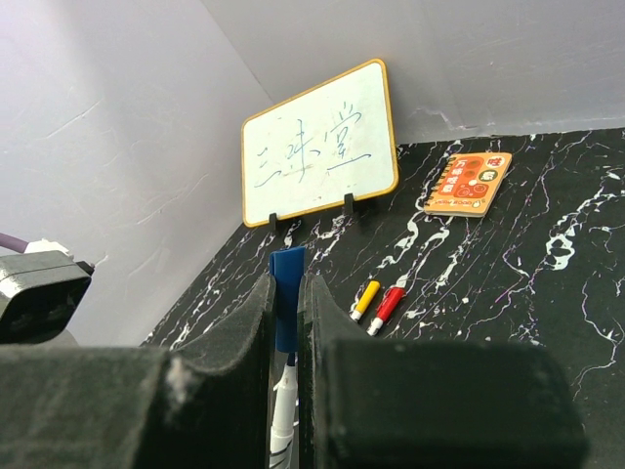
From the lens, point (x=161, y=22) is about 0.662 meters away.
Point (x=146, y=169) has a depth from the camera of 0.679 meters.
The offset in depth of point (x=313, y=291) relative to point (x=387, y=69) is -0.465 meters.
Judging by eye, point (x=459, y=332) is 0.362 meters from the camera.
